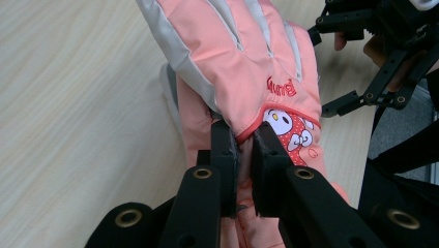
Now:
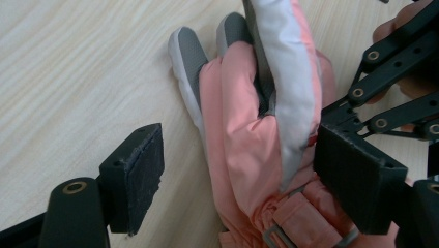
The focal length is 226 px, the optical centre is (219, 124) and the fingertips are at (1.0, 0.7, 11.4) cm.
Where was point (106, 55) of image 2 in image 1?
[111, 83]
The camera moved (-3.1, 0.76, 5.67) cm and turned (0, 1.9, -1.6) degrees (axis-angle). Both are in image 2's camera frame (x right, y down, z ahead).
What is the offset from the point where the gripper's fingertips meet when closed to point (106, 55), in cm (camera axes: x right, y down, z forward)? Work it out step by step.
In image 1: (111, 83)
Lens distortion: small
Without the rotation = (111, 83) rotated by (0, -1.9, 1.6) degrees = (103, 79)
Shift in y = 79 - 55 = 24 px
Pixels from centre = 79 - 124 = -45 px
Depth = (focal length * move down - pixels from centre * move ahead) / shift = (226 * 0.76 - (-45) * 5.67) / 24 = (171.76 - (-255.15)) / 24 = 426.91 / 24 = 17.8 cm
Right of the camera = (x - centre x) * depth / focal length = (106 - 219) * 17.8 / 226 = -8.9 cm
Down from the camera = (y - centre y) * depth / focal length = (55 - 124) * 17.8 / 226 = -5.4 cm
Offset = (right, down, depth) - fingertips = (-8.9, -5.4, 17.8) - (1.0, 0.7, 11.4) = (-9.9, -6.1, 6.4) cm
If I closed now, would that point be between the fingertips? no
